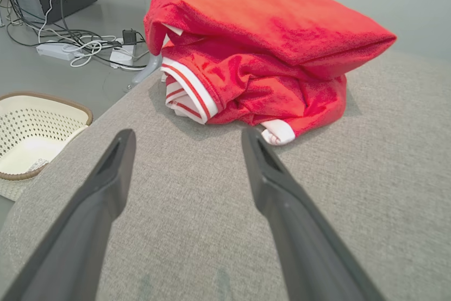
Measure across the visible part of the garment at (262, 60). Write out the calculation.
Physical span ≈ 20.1 cm
Edge pixels: (144, 26), (345, 84)
Apparent span = √((345 − 144)² + (84 − 26)²) = 209 px
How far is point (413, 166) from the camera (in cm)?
20.5
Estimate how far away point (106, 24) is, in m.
1.467
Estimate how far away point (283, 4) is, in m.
0.217
